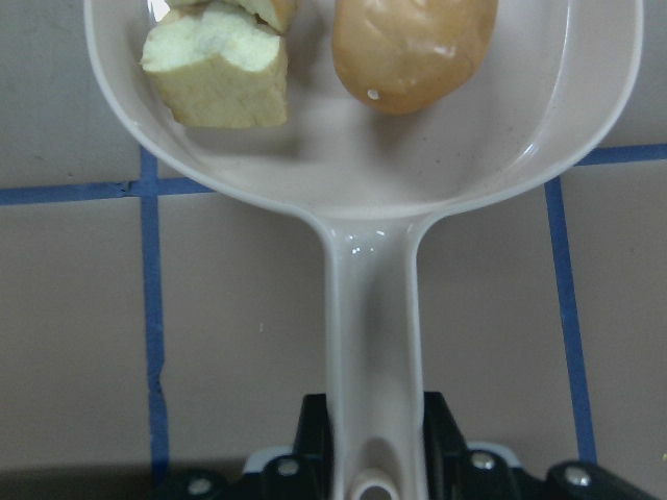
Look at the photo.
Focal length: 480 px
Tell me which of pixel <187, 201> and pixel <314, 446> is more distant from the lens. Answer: Pixel <187, 201> lies farther out.
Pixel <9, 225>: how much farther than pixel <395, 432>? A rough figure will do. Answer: 7 in.
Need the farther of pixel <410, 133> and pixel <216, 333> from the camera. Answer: It's pixel <216, 333>.
